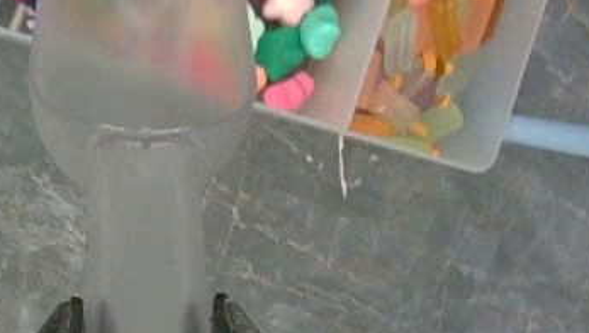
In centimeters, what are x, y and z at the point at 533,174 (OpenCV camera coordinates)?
(12.5, 0.5, 42.1)

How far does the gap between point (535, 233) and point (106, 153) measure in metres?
0.325

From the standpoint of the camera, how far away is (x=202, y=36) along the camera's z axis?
170mm

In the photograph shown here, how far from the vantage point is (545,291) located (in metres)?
0.438

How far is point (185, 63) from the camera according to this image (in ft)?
0.545

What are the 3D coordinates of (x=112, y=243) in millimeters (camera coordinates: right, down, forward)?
(-36, 15, 140)

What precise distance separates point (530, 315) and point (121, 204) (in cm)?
34.3

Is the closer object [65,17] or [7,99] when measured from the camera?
[65,17]

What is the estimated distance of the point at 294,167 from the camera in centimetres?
36.1

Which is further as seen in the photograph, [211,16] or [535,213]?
[535,213]

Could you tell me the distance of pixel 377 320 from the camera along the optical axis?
0.395m

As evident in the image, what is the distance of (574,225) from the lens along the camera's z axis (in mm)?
438

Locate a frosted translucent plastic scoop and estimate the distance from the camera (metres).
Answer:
[141,12], 0.165 metres

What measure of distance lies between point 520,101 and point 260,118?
144 millimetres

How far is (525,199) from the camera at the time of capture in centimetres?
42.1

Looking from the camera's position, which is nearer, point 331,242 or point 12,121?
point 12,121

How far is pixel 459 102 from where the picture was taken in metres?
0.361

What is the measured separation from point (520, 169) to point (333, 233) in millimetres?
111
